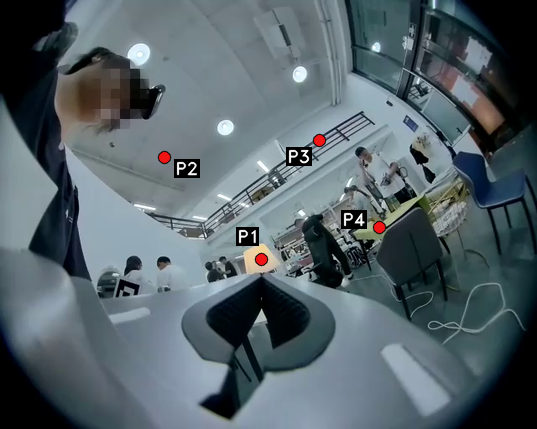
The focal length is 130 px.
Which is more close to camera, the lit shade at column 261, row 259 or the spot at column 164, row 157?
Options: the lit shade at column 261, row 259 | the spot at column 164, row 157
the lit shade at column 261, row 259
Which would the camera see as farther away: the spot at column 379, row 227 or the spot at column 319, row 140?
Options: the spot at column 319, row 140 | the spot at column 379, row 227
the spot at column 319, row 140
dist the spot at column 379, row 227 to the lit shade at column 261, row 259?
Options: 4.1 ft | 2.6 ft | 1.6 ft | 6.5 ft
4.1 ft
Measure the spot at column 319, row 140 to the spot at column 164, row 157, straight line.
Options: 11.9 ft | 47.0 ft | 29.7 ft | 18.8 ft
18.8 ft
